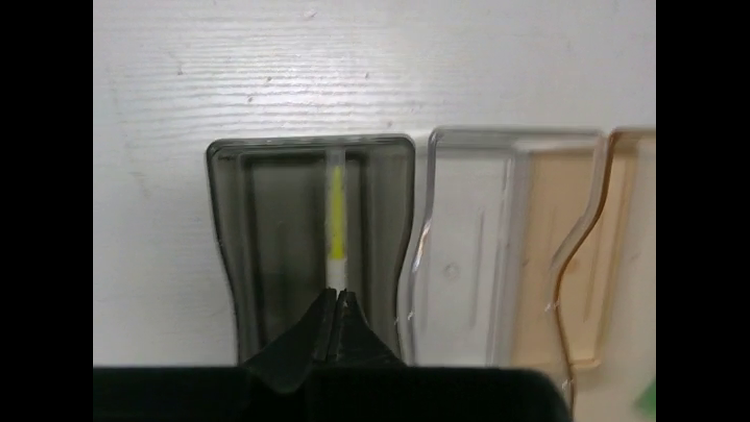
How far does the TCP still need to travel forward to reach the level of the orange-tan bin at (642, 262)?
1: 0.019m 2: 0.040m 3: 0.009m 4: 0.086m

4: 0.086m

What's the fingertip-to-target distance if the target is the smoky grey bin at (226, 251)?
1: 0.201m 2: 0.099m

2: 0.099m

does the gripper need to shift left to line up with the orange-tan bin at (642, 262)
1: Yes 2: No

2: No

